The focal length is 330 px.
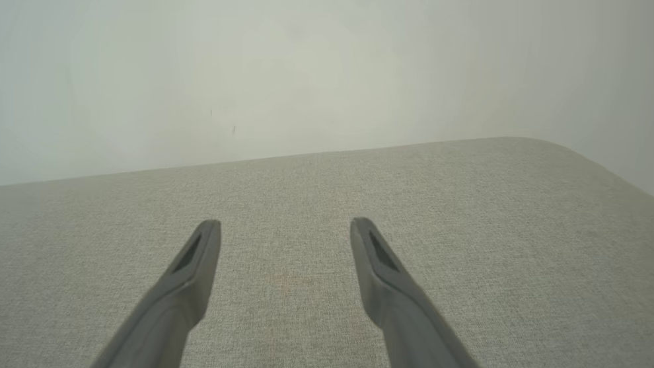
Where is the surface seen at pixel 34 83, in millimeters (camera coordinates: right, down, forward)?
(-530, -186, 547)

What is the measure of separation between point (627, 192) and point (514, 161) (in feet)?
0.358

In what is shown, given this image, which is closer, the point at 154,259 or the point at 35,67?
the point at 154,259

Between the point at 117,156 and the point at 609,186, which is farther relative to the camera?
the point at 117,156

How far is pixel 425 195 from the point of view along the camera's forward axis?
1.072 feet

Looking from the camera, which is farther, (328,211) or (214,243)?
(328,211)

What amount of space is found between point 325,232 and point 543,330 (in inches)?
6.36

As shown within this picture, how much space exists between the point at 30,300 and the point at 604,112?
885 millimetres

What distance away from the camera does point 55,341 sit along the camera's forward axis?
185 millimetres

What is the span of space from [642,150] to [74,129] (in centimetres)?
111.9

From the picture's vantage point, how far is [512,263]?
0.790 ft

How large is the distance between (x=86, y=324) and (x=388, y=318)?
225 millimetres

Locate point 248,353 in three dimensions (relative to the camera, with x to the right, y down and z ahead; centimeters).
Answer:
(-4.7, 10.2, 18.0)

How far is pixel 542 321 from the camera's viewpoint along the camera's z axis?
197 mm

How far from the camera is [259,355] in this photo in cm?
17.9

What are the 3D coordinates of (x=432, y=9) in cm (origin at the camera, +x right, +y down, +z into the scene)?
(16.7, -27.5, 55.3)

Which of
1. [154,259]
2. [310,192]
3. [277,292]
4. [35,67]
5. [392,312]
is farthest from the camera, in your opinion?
[35,67]

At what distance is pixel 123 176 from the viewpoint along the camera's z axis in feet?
1.418

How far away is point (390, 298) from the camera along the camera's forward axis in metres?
0.078

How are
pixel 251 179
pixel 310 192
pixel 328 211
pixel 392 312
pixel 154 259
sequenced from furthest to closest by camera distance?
1. pixel 251 179
2. pixel 310 192
3. pixel 328 211
4. pixel 154 259
5. pixel 392 312

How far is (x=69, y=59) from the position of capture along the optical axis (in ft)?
1.767

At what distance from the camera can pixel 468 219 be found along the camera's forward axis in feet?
0.947

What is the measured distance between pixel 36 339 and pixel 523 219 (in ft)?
1.271
